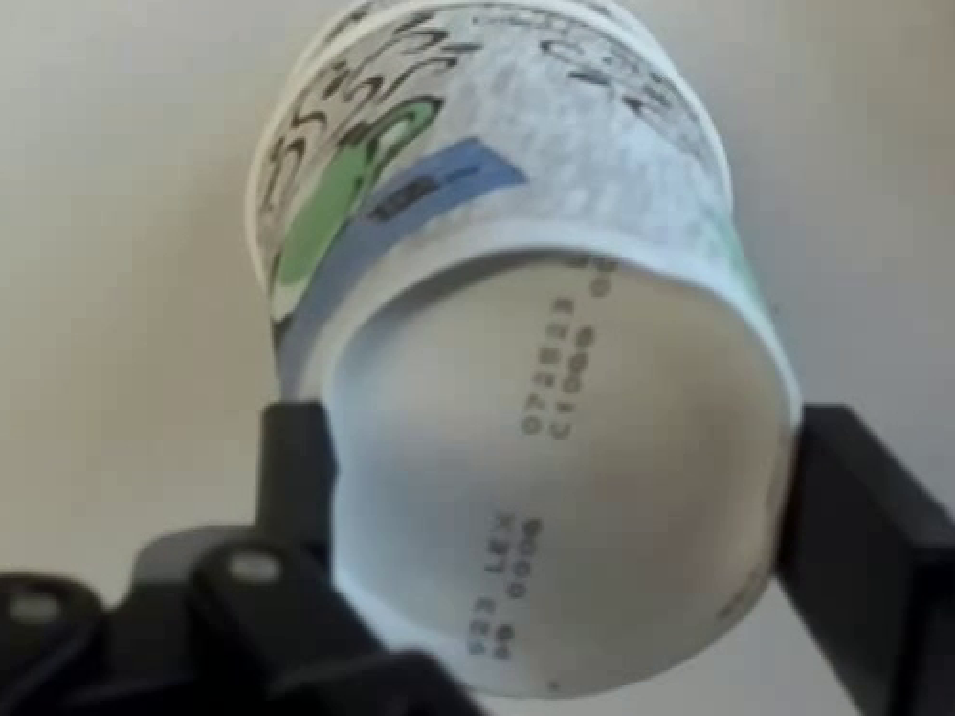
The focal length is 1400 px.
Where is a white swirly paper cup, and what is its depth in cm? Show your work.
Pixel: (519, 320)
Edges: (287, 397), (745, 264)
Size in the image = sqrt((745 - 287)^2 + (397 - 264)^2) = 477 px
Actual size ≈ 5.6 cm
Depth = focal length * actual size / size in the image = 1400 * 5.6 / 477 = 16.4 cm
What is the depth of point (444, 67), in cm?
21.3
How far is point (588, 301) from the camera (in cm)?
15.7
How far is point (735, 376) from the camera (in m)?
0.160
